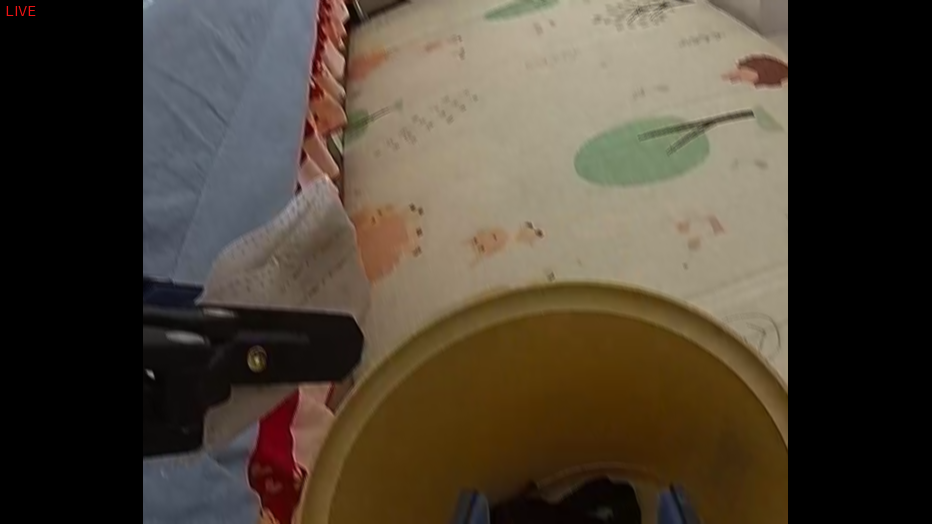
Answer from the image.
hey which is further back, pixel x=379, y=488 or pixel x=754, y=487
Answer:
pixel x=379, y=488
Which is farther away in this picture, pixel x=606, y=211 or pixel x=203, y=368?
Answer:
pixel x=606, y=211
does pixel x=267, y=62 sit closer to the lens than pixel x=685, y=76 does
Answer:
yes
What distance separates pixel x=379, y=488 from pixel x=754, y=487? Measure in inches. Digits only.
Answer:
9.5
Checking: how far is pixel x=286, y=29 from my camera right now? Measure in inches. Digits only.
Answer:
32.3
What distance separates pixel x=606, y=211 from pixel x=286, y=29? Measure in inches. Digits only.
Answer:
23.5
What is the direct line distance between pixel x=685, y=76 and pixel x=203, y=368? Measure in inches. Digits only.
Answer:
39.3
